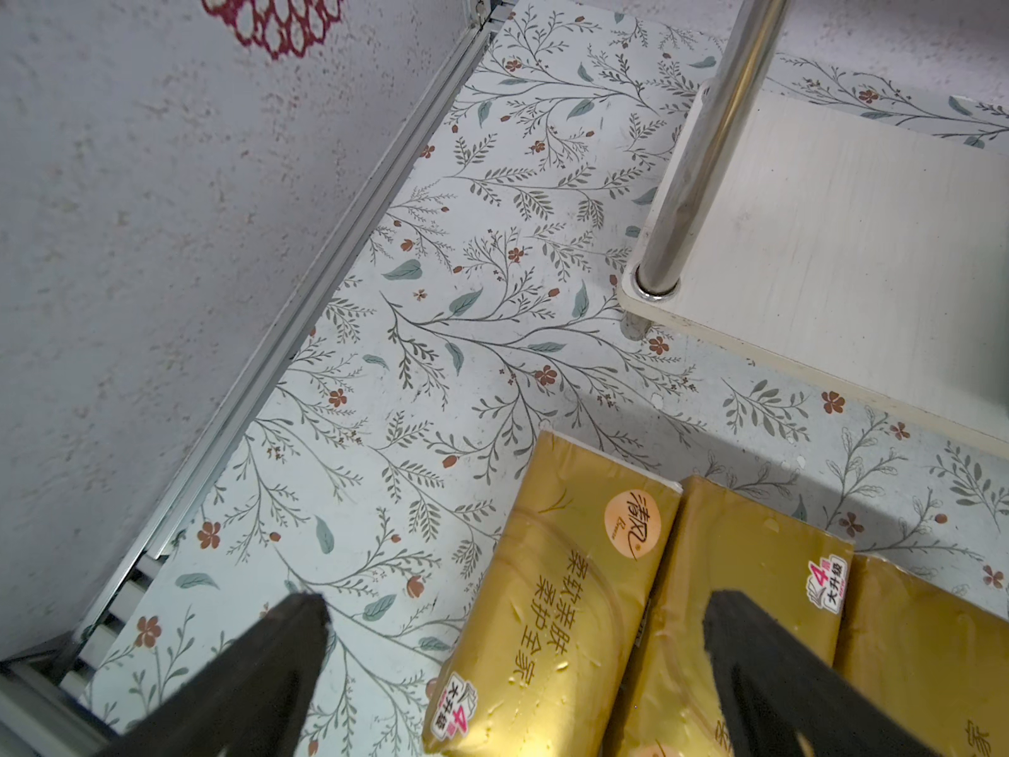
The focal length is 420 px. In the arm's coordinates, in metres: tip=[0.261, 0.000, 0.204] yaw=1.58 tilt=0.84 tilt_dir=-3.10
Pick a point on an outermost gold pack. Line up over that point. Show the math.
Outermost gold pack: pixel (573, 564)
Going straight down, the gripper lands at: (537, 578)
Gap right in the image ≈ 0.018 m
Gap up in the image ≈ 0.006 m
Image right, in the arm's axes = (cos(yaw), sin(yaw)) = (cos(1.58), sin(1.58)) = (-0.009, 1.000)
Image up, in the arm's axes = (-sin(yaw), cos(yaw)) = (-1.000, -0.009)
Move = gap right × image right + gap up × image up = 0.018 × (-0.009, 1.000) + 0.006 × (-1.000, -0.009) = (-0.006, 0.018) m
Goal = tip + move = (0.261, 0.000) + (-0.006, 0.018) = (0.255, 0.018) m
Length of the move = √((-0.006)² + 0.018²) = 0.019 m
Lined up already (within 0.02 m)? 0.019 < 0.02, so yes
